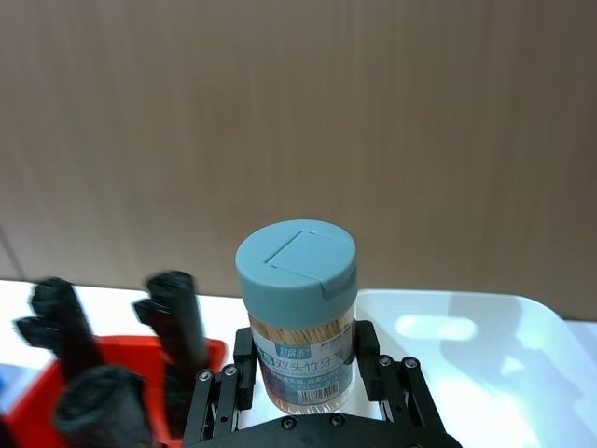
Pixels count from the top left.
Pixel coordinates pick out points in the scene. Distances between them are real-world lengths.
the spot at pixel (321, 116) / the spot at pixel (330, 394) distance:
12.9 in
lens-to-spot at pixel (319, 175) distance:
17.6 in
the spot at pixel (269, 62) camera distance:
15.6 in
camera depth of the spot at pixel (571, 75):
13.7 in
depth at the spot at pixel (321, 116):
16.2 in
the spot at pixel (492, 99) camera depth:
14.6 in
viewer distance to the spot at pixel (330, 394):
5.7 in
the spot at pixel (201, 266) depth:
21.6 in
